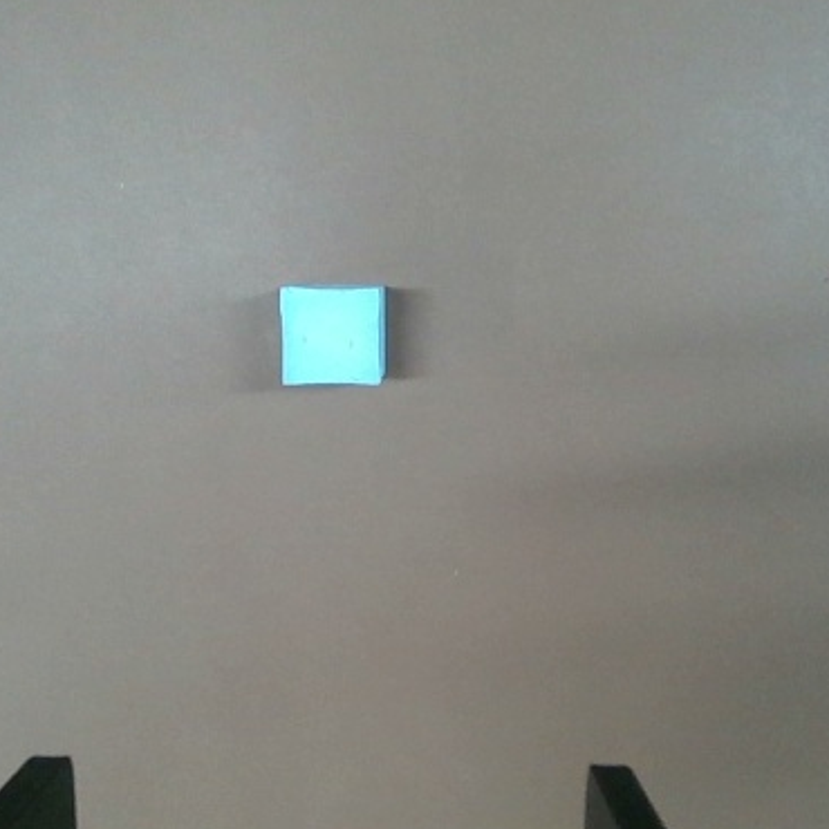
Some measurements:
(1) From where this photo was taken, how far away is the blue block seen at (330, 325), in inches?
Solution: About 20.8 in.
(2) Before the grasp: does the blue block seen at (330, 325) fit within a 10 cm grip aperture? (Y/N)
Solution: Y.
